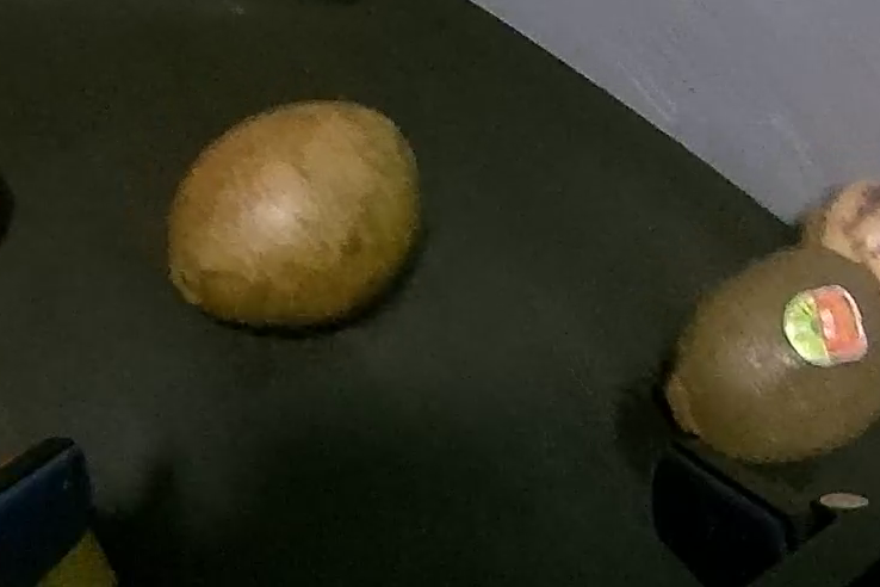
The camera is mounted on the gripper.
Give me the range from the camera to the brown kiwi @ <293, 221>. 21 cm
width of the brown kiwi @ <293, 221>? 6 cm
